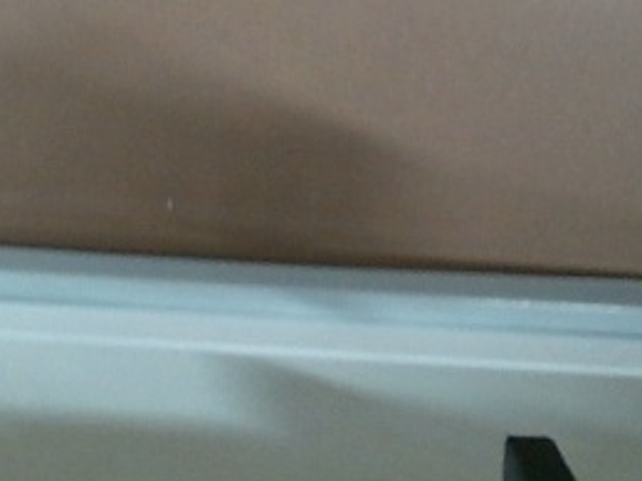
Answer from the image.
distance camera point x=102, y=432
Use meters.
0.222
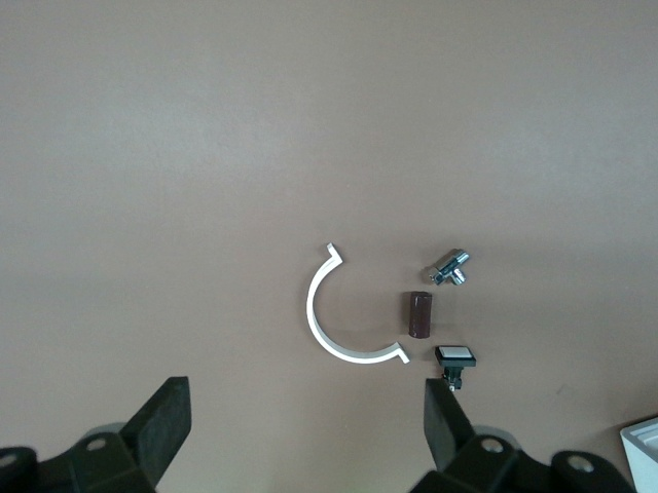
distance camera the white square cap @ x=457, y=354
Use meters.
0.559
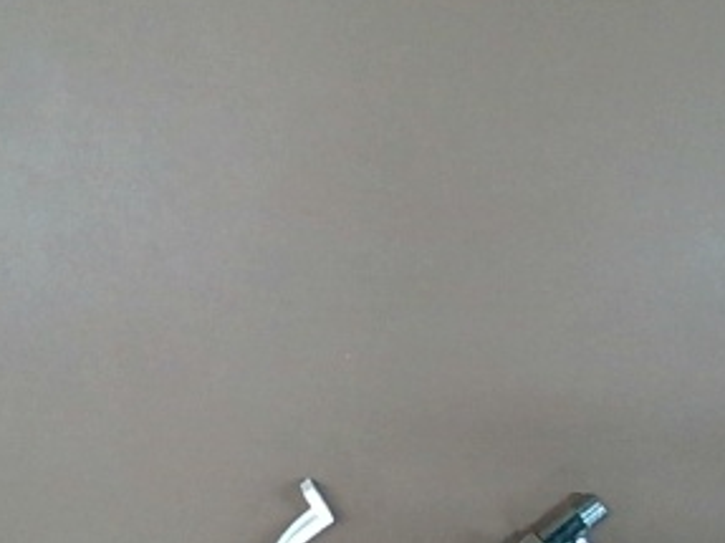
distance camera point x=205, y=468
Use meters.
0.616
